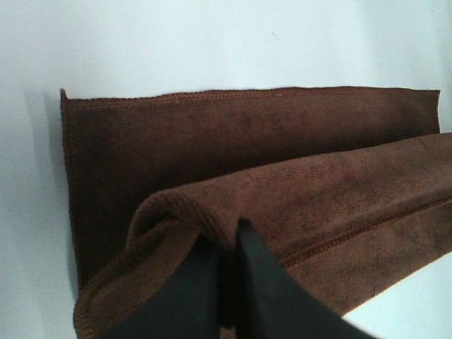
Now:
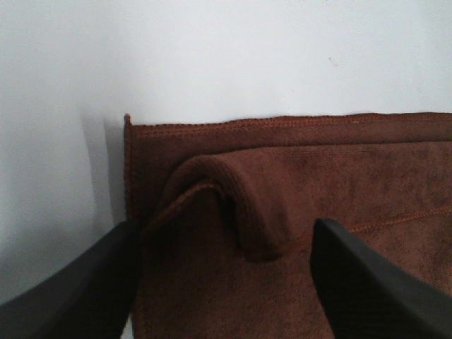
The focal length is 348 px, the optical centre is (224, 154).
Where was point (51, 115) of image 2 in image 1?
[50, 71]
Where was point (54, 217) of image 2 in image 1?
[53, 153]
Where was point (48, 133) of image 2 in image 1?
[47, 85]
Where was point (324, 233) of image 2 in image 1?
on the gripper
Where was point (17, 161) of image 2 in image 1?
[23, 106]
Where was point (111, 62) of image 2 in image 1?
[99, 30]
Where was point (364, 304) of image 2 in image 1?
on the gripper
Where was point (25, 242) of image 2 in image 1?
[31, 170]
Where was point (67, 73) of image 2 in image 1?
[62, 38]
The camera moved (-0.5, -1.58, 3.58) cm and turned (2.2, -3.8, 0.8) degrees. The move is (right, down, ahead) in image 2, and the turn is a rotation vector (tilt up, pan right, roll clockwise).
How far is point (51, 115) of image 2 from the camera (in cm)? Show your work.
Match in image 1: (50, 71)
Lens distortion: small
Without the rotation = (50, 71) rotated by (-2.2, 3.8, -0.8) degrees = (78, 89)
Shift in x = 78 - 51 = 27 px
Pixels from centre = 78 - 224 = -146 px
Depth = (focal length × move right - pixels from centre × move ahead) / shift = (348 × (-0.5) - (-146) × 3.58) / 27 = (-174 - (-522.68)) / 27 = 348.68 / 27 = 12.9 cm
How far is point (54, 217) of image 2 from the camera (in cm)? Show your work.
Match in image 1: (53, 153)
Lens distortion: small
Without the rotation = (53, 153) rotated by (-2.2, 3.8, -0.8) degrees = (81, 168)
Shift in y = 168 - 217 = -49 px
Pixels from centre = 168 - 154 = 14 px
Depth = (focal length × move down - pixels from centre × move ahead) / shift = (348 × (-1.58) - 14 × 3.58) / (-49) = (-549.84 - 50.12) / (-49) = -599.96 / (-49) = 12.2 cm
